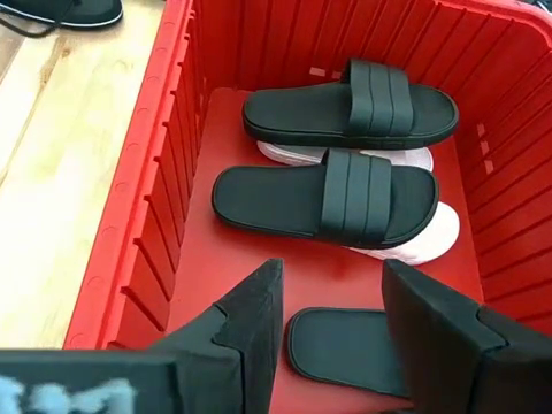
Along the viewing direction, how far away is the black slide seen at column 343, row 347? Reply in plain English.
=> Roughly 15.3 in.
Find the depth of the surface at column 258, row 56. Reply in plain English.
=> I'd estimate 19.6 in.
Need depth of the surface at column 374, row 235 from the camera. Reply in plain English.
=> That's 15.2 in.
